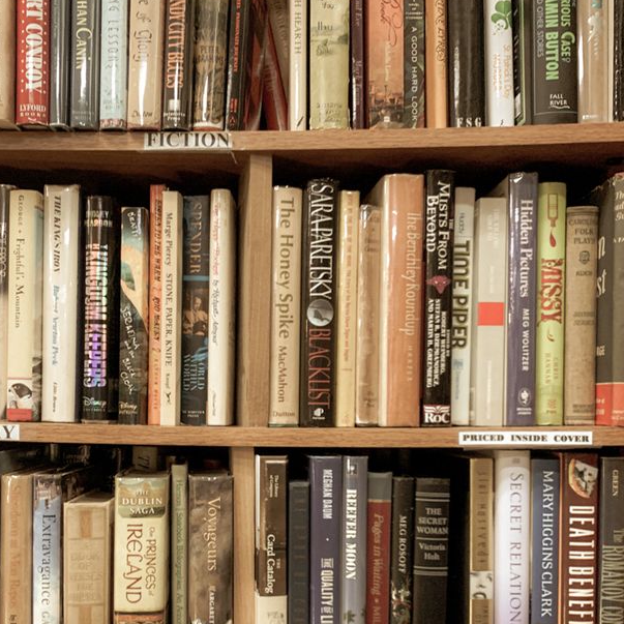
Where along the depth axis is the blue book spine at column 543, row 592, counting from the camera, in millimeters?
The camera is 749 mm from the blue book spine at column 543, row 592.
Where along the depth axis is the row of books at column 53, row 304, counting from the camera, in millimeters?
The camera is 762 mm from the row of books at column 53, row 304.
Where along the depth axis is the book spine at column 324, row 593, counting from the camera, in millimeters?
The camera is 749 mm from the book spine at column 324, row 593.
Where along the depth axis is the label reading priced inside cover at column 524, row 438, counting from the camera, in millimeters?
The camera is 738 mm from the label reading priced inside cover at column 524, row 438.
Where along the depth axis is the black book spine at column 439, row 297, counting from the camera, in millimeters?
The camera is 744 mm from the black book spine at column 439, row 297.
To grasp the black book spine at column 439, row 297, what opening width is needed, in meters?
Somewhere near 0.021 m.
